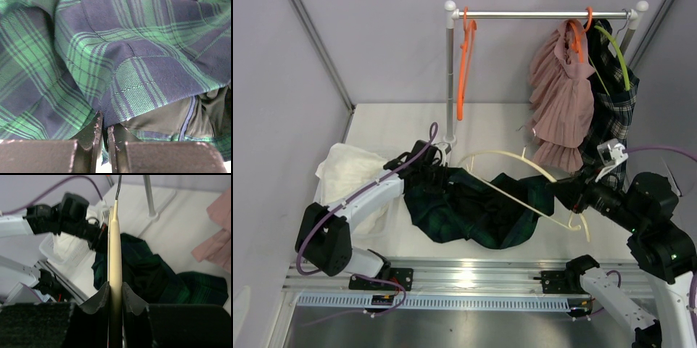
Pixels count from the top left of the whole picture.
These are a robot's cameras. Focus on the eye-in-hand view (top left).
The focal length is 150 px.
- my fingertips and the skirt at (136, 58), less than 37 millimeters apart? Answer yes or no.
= no
